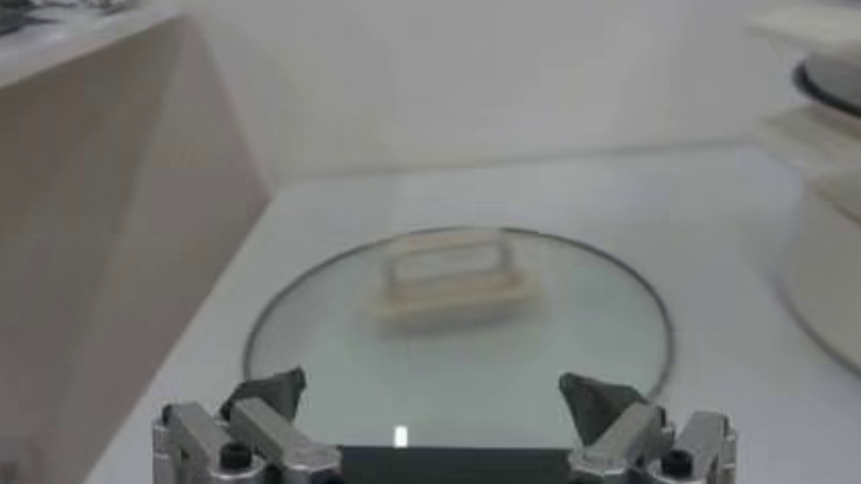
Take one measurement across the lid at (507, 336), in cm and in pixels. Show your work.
Real size ≈ 28.1 cm
Endpoints: (249, 336), (672, 336)
Size in pixels = 672 - 249 = 423 px
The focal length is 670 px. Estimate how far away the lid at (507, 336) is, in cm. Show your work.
Distance from the camera = focal length · real size / size in pixels = 670 · 28.1 / 423 = 44.5 cm
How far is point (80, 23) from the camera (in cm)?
55.4
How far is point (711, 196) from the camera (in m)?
0.59
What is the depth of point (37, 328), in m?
0.87
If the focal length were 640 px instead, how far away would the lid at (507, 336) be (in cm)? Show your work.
Distance from the camera = focal length · real size / size in pixels = 640 · 28.1 / 423 = 42.5 cm
